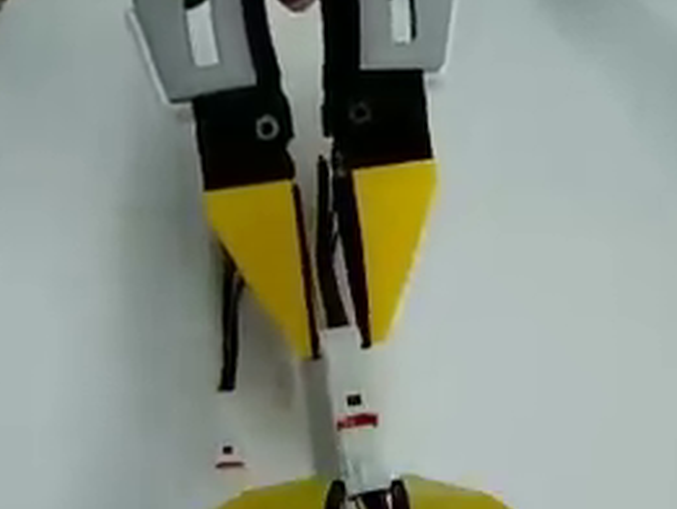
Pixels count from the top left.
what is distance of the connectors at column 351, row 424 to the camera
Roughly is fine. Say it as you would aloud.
one hundred thirty-eight millimetres
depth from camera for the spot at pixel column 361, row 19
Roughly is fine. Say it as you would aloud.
one hundred twenty millimetres
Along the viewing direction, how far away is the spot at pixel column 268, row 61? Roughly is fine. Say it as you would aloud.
one hundred twenty-two millimetres
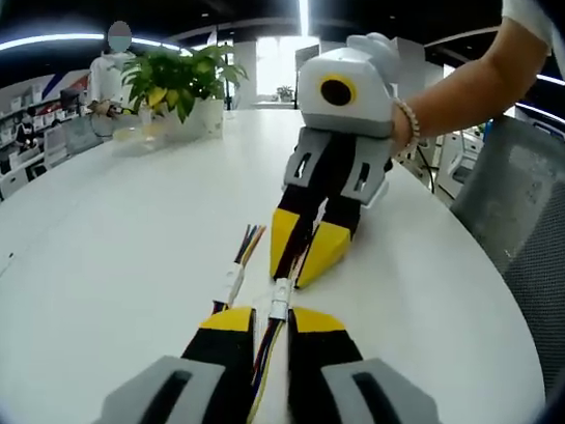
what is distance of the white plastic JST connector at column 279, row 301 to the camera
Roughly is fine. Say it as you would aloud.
one hundred twenty-six millimetres
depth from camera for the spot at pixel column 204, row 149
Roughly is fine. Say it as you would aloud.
four hundred seventy-one millimetres
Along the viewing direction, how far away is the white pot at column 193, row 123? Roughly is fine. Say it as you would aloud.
five hundred forty-two millimetres
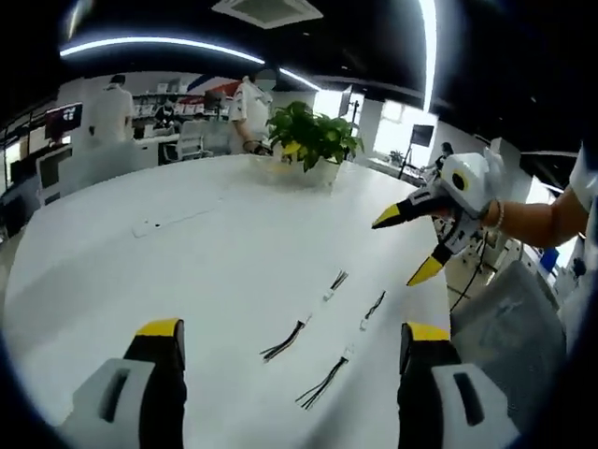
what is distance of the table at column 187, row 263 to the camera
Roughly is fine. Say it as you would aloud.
two hundred eighty-two millimetres
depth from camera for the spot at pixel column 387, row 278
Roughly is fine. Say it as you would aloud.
three hundred thirty-six millimetres
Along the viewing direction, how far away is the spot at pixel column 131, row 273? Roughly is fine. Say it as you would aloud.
two hundred twenty-five millimetres
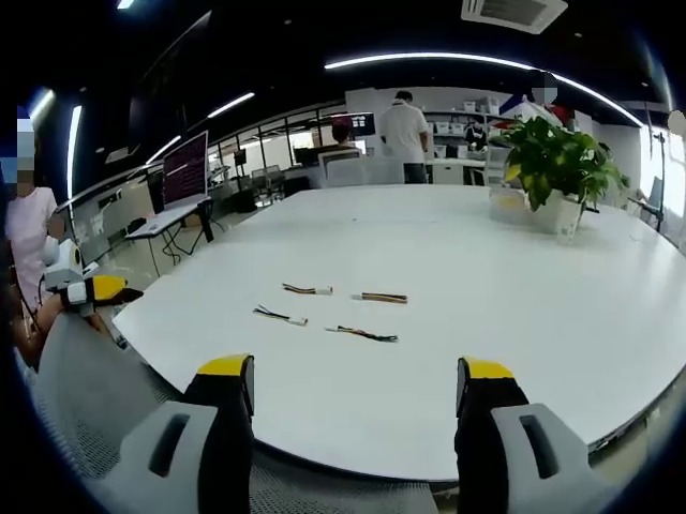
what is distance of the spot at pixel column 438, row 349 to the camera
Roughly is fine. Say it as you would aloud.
two hundred twenty-seven millimetres
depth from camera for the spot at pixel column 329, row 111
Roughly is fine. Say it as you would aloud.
four thousand nine hundred millimetres
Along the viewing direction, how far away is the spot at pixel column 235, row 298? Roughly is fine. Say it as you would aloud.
three hundred sixty-seven millimetres
